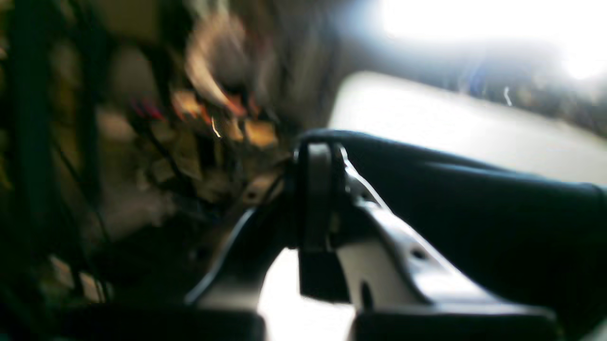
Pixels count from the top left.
Which one is farther, camera-wise: the point at <324, 192> or the point at <189, 328>?

the point at <324, 192>

Please compute the straight-line distance between the point at <324, 192> and the point at <189, 328>.

~6.7 cm

